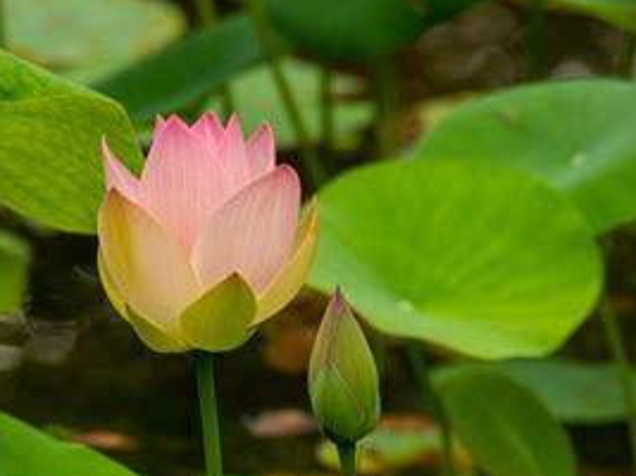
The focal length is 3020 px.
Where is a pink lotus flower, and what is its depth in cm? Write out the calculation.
Position in the image: (203, 236)
Opposite edges: (172, 351), (234, 117)
Apparent size = sqrt((234 - 172)^2 + (351 - 117)^2) = 242 px
True size: about 14.3 cm
Depth = focal length * true size / apparent size = 3020 * 14.3 / 242 = 178.5 cm
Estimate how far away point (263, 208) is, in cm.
177.2
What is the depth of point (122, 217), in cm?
176.6
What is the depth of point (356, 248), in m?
2.625
